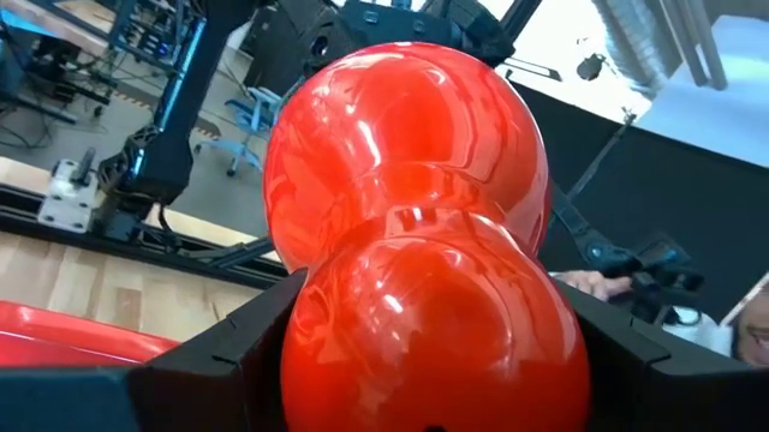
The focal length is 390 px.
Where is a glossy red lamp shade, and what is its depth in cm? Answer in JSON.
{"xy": [434, 342], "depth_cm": 5.9}
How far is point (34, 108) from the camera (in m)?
2.37
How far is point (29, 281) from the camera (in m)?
0.41
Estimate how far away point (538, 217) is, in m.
0.11
